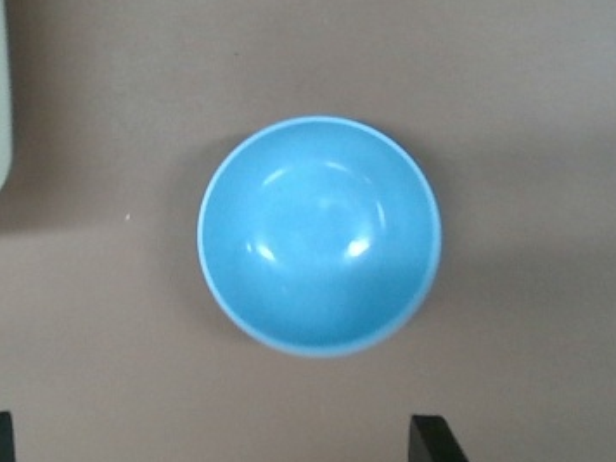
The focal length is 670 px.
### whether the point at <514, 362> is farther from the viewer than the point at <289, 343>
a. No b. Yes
b

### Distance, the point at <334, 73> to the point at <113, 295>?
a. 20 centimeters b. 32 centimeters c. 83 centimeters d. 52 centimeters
a

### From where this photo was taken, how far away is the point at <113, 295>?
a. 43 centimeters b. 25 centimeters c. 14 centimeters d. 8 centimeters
a

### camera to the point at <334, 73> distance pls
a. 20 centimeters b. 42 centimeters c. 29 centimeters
b

